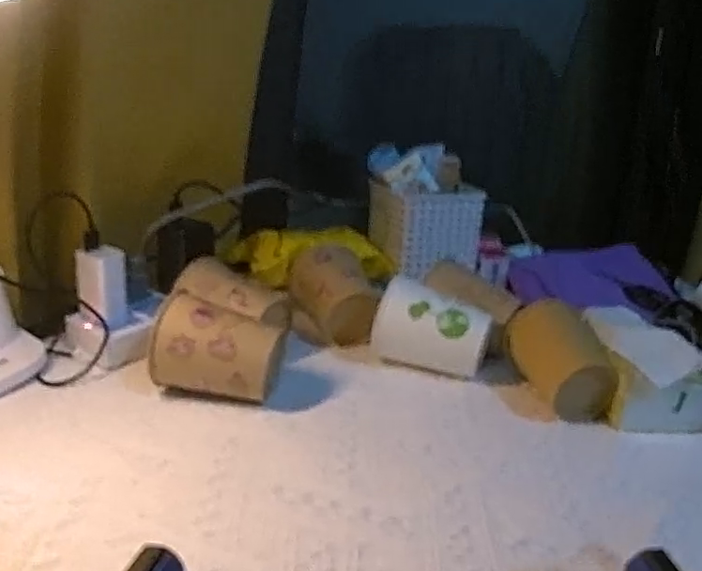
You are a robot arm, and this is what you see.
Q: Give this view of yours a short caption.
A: Paper cups lying on a white tabletop
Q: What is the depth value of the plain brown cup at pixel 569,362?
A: ~386 mm
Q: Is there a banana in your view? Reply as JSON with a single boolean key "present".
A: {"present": false}
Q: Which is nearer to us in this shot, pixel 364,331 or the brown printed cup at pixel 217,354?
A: The brown printed cup at pixel 217,354
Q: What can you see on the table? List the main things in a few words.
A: Paper cups, white basket, purple cloth, charger, cables
